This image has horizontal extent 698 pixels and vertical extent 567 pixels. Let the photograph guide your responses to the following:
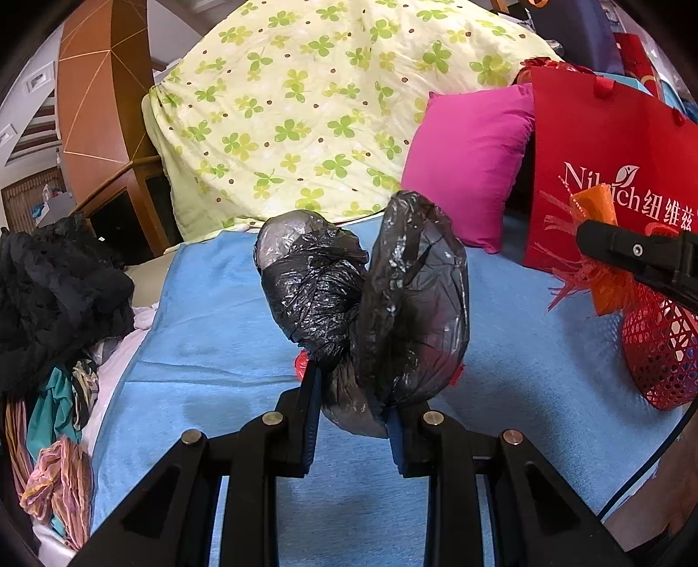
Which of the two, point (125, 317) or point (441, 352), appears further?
point (125, 317)

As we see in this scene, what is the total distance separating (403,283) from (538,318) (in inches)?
13.51

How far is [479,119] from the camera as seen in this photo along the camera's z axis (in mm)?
385

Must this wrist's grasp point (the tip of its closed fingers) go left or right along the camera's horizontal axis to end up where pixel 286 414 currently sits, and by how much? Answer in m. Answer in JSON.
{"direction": "left", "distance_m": 0.020}

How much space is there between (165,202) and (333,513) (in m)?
1.212

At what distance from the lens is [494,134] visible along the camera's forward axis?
36.5 cm

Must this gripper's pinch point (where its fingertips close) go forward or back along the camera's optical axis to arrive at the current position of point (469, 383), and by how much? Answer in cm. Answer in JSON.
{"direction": "forward", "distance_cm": 13.2}

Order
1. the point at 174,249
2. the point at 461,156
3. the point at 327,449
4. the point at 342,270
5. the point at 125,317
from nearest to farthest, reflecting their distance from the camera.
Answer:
the point at 342,270
the point at 327,449
the point at 461,156
the point at 125,317
the point at 174,249

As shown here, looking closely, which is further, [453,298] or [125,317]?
[125,317]

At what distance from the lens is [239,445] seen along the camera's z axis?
64mm

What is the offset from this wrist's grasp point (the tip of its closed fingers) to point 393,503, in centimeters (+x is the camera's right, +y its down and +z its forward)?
(4.0, 14.3, 5.1)

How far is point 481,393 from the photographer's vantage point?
0.815 ft

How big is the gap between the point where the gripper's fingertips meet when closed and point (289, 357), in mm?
248

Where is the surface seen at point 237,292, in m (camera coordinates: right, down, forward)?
(-0.237, -0.013, 0.546)

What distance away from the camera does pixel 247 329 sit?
0.433 meters

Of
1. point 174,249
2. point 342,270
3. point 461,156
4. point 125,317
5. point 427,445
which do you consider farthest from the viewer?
point 174,249

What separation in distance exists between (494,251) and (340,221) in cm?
50.5

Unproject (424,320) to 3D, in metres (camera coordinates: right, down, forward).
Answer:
(0.022, 0.006, 0.075)

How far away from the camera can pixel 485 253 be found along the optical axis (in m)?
0.461

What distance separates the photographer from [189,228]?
0.997 m

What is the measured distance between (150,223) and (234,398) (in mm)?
896

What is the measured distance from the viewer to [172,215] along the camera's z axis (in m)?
0.945

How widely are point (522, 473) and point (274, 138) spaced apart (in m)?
1.080

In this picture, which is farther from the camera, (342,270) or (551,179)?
(551,179)

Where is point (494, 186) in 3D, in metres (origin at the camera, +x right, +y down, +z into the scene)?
(0.263, -0.203, 0.399)

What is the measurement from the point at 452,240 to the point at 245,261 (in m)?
0.634

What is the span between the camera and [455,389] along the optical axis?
0.858 ft
